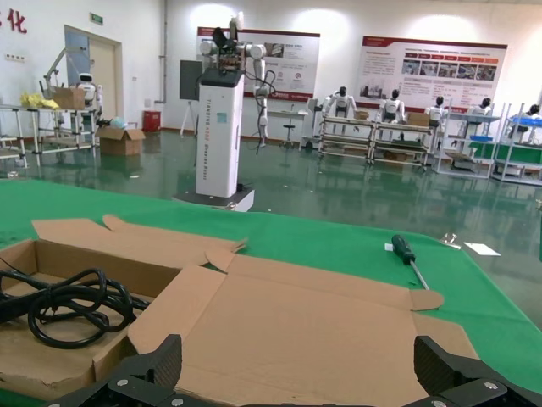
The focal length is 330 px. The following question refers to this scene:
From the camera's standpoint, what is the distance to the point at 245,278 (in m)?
0.48

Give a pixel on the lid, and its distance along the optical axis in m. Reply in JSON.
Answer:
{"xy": [305, 331], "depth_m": 0.374}

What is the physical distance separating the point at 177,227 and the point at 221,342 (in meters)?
0.42

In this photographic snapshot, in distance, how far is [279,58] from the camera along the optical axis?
628.3 cm

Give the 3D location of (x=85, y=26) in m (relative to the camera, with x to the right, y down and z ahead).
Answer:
(-3.059, -2.912, 5.344)

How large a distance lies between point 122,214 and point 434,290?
658 millimetres

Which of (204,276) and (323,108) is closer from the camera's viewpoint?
(204,276)

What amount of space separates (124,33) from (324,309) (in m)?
7.04

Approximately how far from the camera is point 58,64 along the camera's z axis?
5086 millimetres

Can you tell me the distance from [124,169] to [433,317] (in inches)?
179.01

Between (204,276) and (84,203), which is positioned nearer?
(204,276)

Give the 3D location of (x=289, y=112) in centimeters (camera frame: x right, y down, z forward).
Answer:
(31.9, -181.6, 647.6)

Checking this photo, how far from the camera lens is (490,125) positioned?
18.294 ft

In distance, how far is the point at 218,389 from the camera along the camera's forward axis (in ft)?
0.90

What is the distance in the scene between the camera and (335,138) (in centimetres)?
605.3

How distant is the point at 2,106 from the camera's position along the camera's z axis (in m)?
4.03

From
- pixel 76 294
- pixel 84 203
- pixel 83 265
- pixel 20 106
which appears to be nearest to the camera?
pixel 76 294

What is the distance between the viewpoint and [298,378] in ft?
1.00
